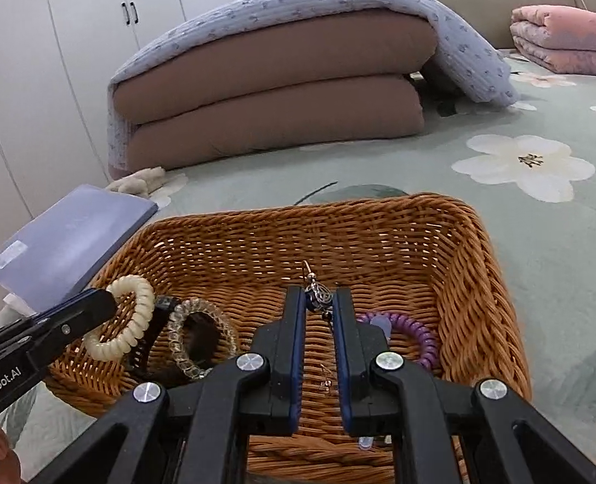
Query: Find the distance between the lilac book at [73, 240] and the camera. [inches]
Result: 16.0 inches
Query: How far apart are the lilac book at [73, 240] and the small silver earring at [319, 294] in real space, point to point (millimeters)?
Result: 429 millimeters
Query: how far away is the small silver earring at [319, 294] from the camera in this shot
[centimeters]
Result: 13.3 centimeters
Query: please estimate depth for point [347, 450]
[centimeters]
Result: 10.9 centimeters
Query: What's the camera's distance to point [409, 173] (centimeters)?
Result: 40.1 centimeters
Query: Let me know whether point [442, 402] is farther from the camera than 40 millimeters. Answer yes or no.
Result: yes
